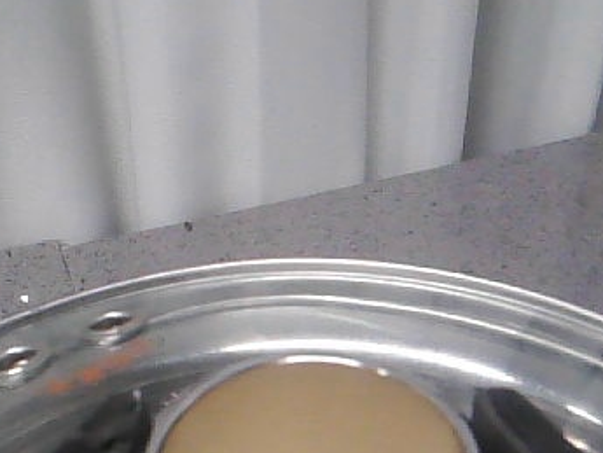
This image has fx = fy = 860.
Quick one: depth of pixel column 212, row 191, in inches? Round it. 21 in
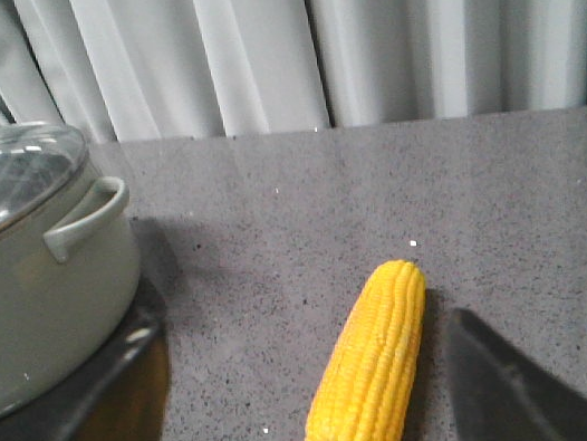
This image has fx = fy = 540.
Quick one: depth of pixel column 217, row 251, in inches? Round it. 20 in
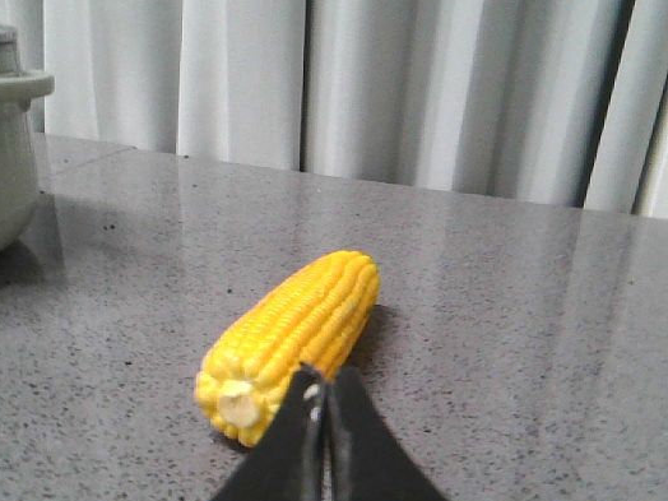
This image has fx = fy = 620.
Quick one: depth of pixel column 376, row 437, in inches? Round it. 3 in
